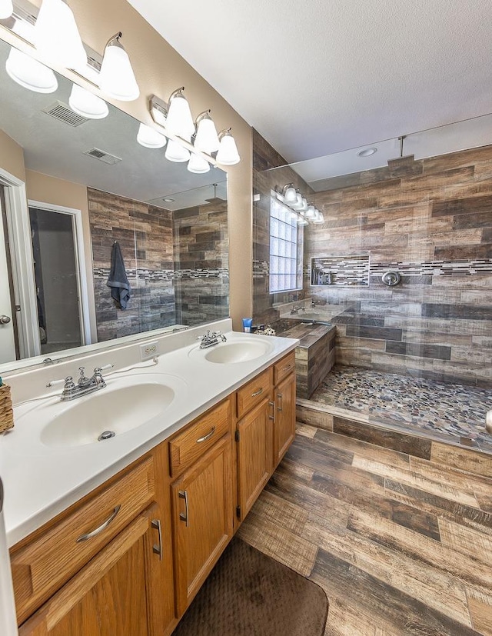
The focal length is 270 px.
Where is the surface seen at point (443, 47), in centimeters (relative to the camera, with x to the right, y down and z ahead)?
(116, -159, 158)

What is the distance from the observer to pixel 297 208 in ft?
10.3

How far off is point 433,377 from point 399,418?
1.13 m

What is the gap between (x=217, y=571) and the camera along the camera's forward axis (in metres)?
1.19

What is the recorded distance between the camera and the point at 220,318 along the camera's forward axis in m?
2.03

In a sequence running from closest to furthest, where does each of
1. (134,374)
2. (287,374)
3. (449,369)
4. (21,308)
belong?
(21,308) → (134,374) → (287,374) → (449,369)

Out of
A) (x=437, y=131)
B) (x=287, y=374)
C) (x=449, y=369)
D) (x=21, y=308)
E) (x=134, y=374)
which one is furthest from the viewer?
(x=449, y=369)

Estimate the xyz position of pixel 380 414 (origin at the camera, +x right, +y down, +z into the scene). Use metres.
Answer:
(1.11, 0.79, 2.22)

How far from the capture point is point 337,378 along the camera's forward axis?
297 centimetres

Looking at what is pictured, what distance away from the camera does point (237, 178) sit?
215cm

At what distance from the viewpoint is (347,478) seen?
1707 mm

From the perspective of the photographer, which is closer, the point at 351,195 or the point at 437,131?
the point at 437,131

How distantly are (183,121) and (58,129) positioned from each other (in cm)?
68

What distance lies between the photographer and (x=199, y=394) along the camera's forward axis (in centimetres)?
101

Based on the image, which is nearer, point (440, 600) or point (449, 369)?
point (440, 600)

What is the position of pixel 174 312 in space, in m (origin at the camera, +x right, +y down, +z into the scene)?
(-0.44, -0.03, 1.65)

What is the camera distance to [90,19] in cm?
113

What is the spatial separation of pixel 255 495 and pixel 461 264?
2.96m

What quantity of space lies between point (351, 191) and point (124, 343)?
9.80ft

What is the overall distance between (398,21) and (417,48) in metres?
0.25

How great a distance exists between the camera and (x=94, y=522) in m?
0.62

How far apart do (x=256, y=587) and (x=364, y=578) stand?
0.47m

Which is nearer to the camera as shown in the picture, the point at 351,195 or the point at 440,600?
the point at 440,600
